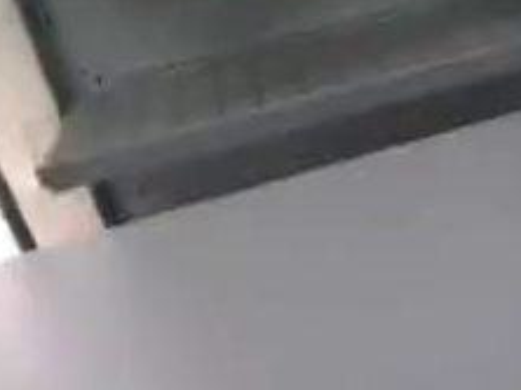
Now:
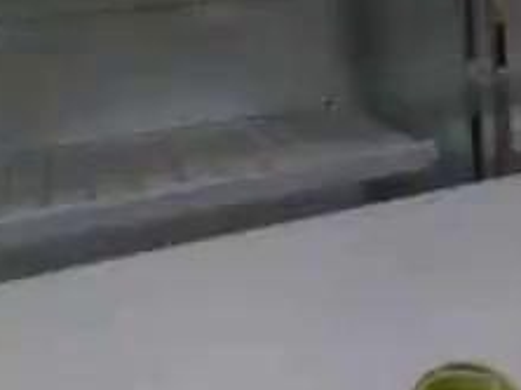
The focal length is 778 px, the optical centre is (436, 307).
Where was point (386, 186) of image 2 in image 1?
out of view
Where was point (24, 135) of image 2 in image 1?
[260, 24]
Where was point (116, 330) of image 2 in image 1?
[504, 192]
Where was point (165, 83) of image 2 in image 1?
out of view
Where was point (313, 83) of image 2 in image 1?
out of view
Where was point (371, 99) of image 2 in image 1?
out of view
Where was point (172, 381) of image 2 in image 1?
out of view
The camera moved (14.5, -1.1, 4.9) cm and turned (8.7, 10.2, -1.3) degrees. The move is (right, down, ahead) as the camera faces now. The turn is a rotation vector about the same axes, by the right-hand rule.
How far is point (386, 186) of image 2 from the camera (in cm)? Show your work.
Match in image 1: out of view, so can't triangulate
Depth by eye ~ 143.7 cm
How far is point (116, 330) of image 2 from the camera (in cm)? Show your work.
Match in image 1: (504, 192)
Lens distortion: small
With the camera's turn undone = (504, 192) rotated by (-8.7, -10.2, 1.3) degrees = (366, 311)
Shift in x = 366 - 116 = 250 px
Pixels from centre = 366 - 436 = -70 px
Depth = (focal length * move right - pixels from centre * move ahead) / shift = (778 * 14.5 - (-70) * 4.9) / 250 = (11281 - (-343)) / 250 = 11624 / 250 = 46.5 cm
